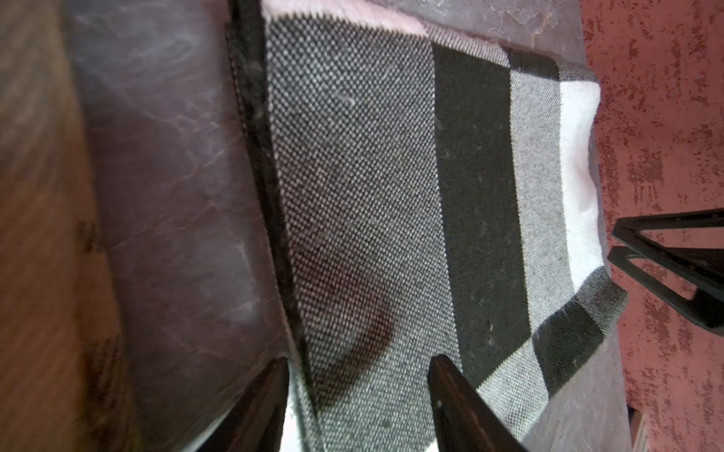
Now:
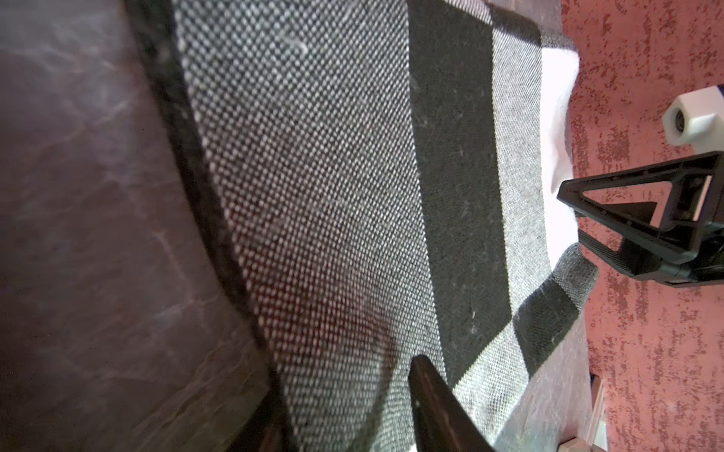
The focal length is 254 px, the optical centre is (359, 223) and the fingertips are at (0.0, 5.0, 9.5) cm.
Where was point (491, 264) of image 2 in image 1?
[510, 282]
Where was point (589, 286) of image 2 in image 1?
[617, 311]
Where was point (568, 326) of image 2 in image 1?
[591, 349]
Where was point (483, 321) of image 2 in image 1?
[501, 335]
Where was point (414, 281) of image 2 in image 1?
[435, 291]
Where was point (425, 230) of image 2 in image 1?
[446, 247]
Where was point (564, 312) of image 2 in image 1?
[587, 335]
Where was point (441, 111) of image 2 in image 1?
[462, 144]
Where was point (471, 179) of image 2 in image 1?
[489, 202]
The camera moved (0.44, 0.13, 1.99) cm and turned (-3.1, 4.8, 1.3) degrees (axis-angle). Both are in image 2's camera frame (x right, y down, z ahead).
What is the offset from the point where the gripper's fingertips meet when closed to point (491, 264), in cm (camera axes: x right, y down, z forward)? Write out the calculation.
Same point in image 1: (510, 282)
Lens distortion: small
With the camera's turn undone = (510, 282) rotated by (3.1, -4.8, -1.3) degrees = (482, 262)
Parallax in x = 482 − 491 = -9 px, too small to triangulate
Depth by eye ≈ 15.1 cm
Right of the camera = (x − centre x) × depth ÷ focal length = (491 − 359) × 15.1 ÷ 254 = 7.8 cm
Down from the camera = (y − centre y) × depth ÷ focal length = (264 − 223) × 15.1 ÷ 254 = 2.4 cm
Offset = (right, down, depth) − fingertips = (7.8, 2.4, 15.1) − (0.0, 5.0, 9.5) = (7.8, -2.6, 5.6) cm
Between the fingers? no
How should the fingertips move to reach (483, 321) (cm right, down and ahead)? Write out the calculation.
Same point in image 1: (501, 335)
Lens distortion: small
With the camera's turn undone = (501, 335) rotated by (3.1, -4.8, -1.3) degrees = (474, 312)
Parallax in x = 474 − 483 = -9 px, too small to triangulate
Depth by eye ≈ 14.5 cm
Right of the camera ≈ 7.1 cm
Down from the camera ≈ 5.2 cm
Offset = (right, down, depth) − fingertips = (7.1, 5.2, 14.5) − (0.0, 5.0, 9.5) = (7.1, 0.2, 5.0) cm
Between the fingers? no
